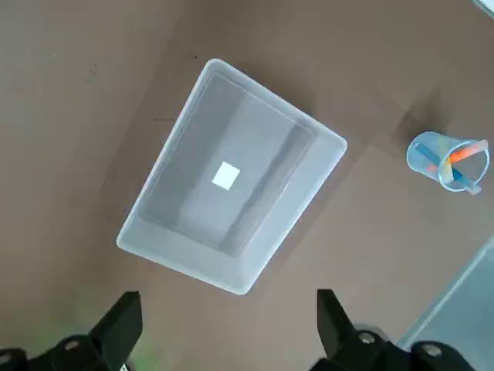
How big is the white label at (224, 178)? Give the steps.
Physical span ≈ 4.4 cm
Edges: (220, 186), (231, 166)
Span in the image = √((231 − 220)² + (186 − 166)²) = 23 px
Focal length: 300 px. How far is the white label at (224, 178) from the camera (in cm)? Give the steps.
Depth = focal length × physical span / span in the image = 300 × 4.4 / 23 = 57.4 cm
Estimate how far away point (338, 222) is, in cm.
62.2
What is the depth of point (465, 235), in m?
0.678
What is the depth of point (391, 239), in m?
0.656
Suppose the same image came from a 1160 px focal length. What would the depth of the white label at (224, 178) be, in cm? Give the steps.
Depth = focal length × physical span / span in the image = 1160 × 4.4 / 23 = 221.9 cm
